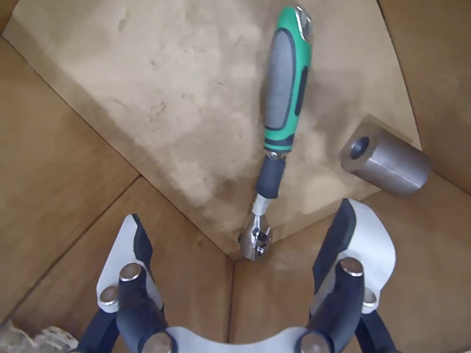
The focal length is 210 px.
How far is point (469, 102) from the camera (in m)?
0.10
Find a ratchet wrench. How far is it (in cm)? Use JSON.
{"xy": [280, 96], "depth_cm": 13.6}
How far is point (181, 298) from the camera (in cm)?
17.0
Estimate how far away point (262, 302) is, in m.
0.19
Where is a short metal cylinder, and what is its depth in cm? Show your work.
Location: (386, 164)
Edges: (349, 140), (424, 183)
Size in the image = √((424 - 349)² + (183 - 140)²) = 86 px
Real size ≈ 6.5 cm
Distance = focal length · real size / size in the image = 210 · 6.5 / 86 = 15.9 cm
